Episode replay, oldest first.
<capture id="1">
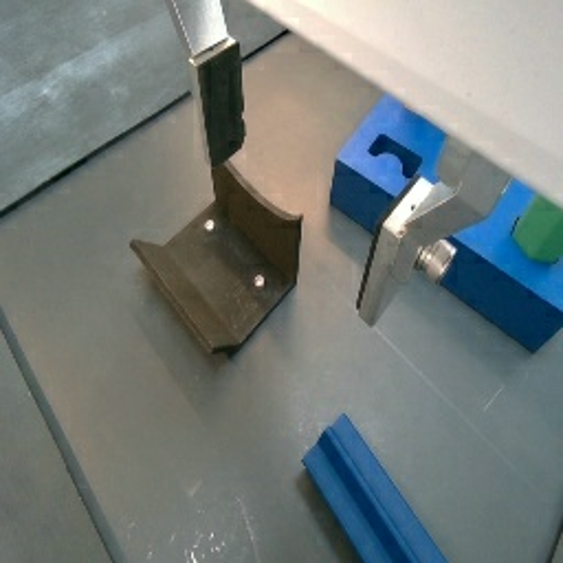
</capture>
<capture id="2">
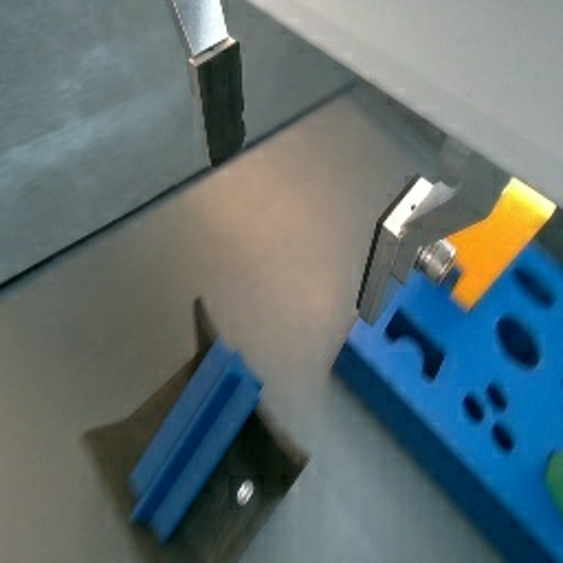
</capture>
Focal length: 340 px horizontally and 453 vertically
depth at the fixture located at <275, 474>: 11 inches
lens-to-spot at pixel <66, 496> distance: 10 inches
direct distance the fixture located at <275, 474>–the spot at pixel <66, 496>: 6 inches
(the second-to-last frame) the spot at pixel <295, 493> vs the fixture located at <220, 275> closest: The spot at pixel <295, 493>
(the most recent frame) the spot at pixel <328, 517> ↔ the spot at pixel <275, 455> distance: 3 inches
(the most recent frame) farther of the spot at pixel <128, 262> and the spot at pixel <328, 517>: The spot at pixel <128, 262>
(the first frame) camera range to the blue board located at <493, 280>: 12 inches
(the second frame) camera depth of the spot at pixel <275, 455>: 10 inches
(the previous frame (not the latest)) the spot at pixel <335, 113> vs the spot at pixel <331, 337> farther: The spot at pixel <335, 113>
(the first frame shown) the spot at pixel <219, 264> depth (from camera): 14 inches
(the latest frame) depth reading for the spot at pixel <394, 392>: 11 inches
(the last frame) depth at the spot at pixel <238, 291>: 14 inches
